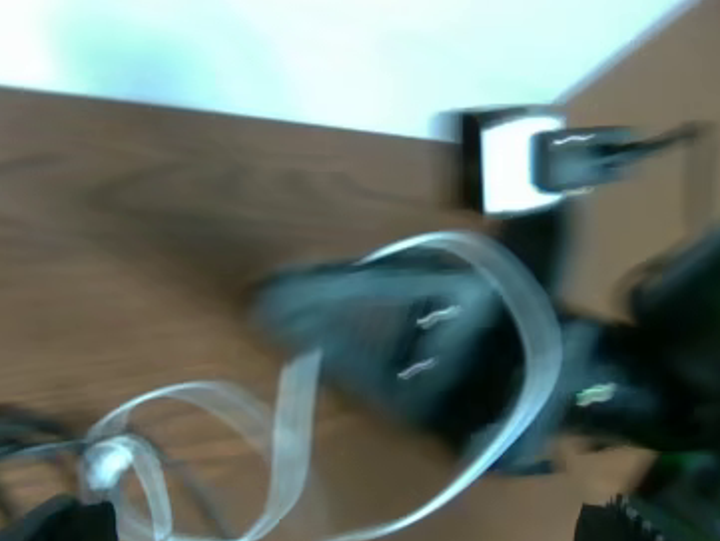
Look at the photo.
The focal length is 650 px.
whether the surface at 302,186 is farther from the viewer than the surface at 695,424 yes
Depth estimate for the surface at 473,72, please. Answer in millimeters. 815 mm
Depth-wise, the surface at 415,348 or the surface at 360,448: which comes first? the surface at 415,348
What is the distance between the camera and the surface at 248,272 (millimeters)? 612 mm
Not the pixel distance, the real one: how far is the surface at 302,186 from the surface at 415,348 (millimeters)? 507 mm
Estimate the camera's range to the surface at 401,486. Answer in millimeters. 615 mm
